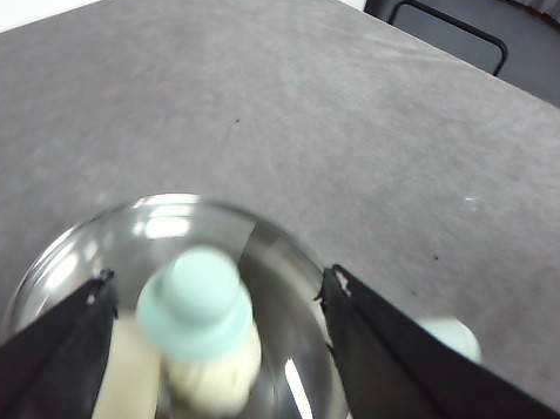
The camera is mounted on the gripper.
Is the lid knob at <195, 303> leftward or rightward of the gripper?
left
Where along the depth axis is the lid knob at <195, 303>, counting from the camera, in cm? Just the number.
20.9
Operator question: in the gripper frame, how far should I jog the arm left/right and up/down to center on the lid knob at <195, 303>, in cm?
left 1.1; down 5.6
